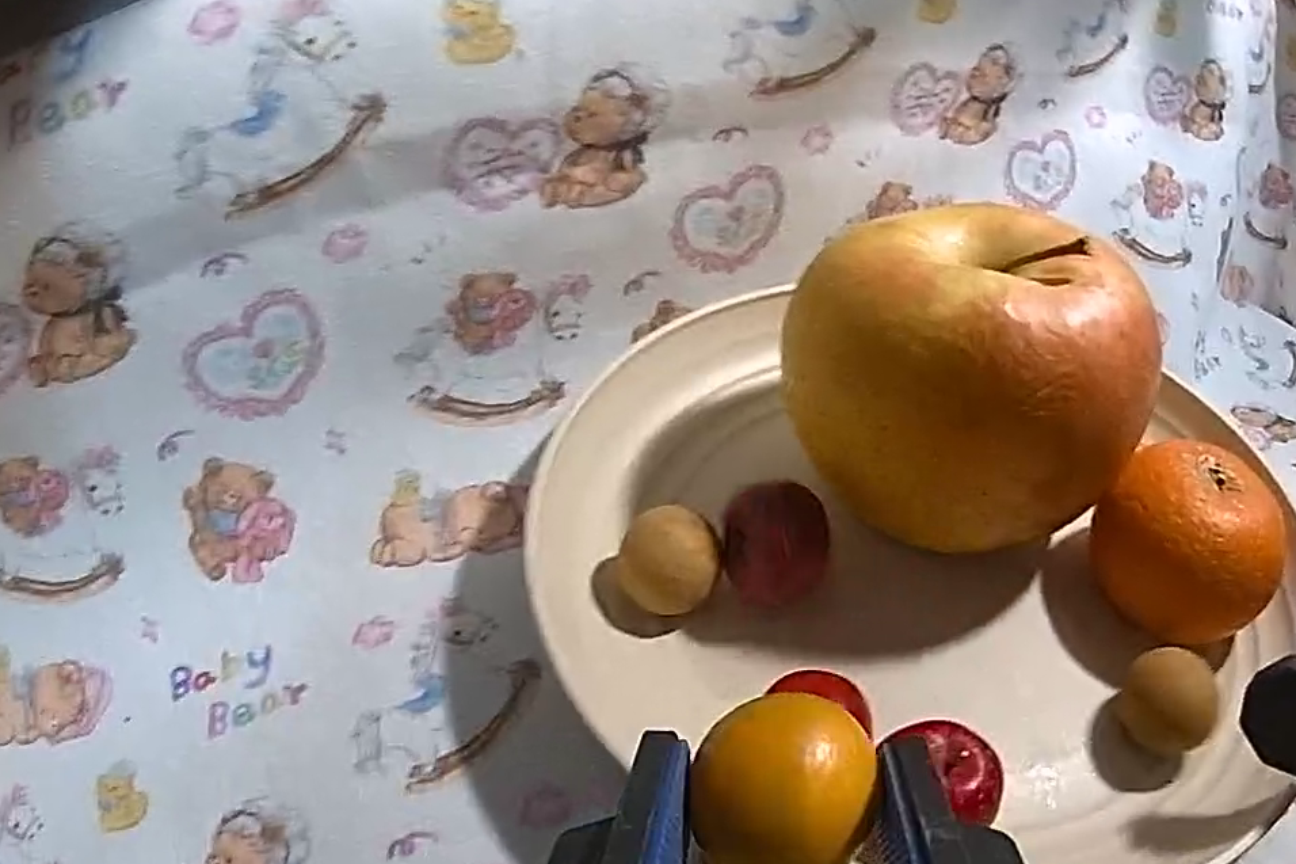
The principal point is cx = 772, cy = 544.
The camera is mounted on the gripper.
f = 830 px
Where in 3D space is the tangerine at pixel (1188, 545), relative to the camera? Use the camera axes x right, y down, z forward and give the answer in cm.
(9.3, 0.1, 17.1)
Give me the signed offset of the big apple from the camera along each of the axes x right, y down, z forward, in cm.
(3.8, -3.4, 15.4)
